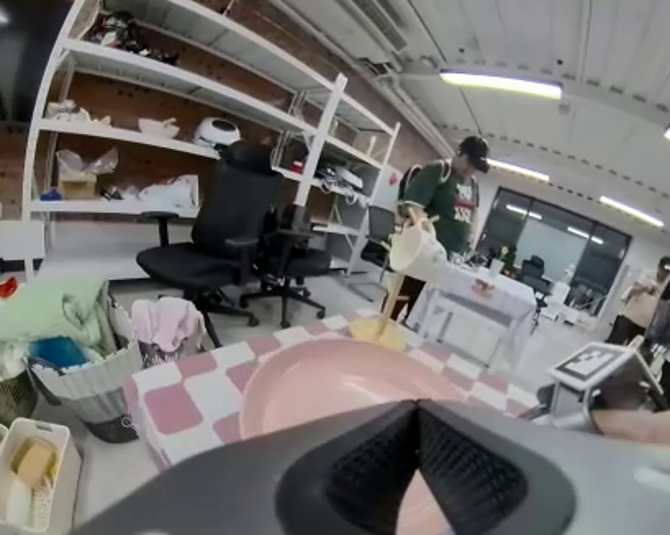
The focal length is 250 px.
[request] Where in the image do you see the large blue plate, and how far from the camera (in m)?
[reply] I can't spot any large blue plate.
[request] hey which is further back, the spot at pixel (415, 116) or the spot at pixel (379, 303)
[reply] Depth comparison of the spot at pixel (415, 116) and the spot at pixel (379, 303): the farther is the spot at pixel (415, 116).
[request] Is a pink plate visible? Return a boolean.
[reply] true
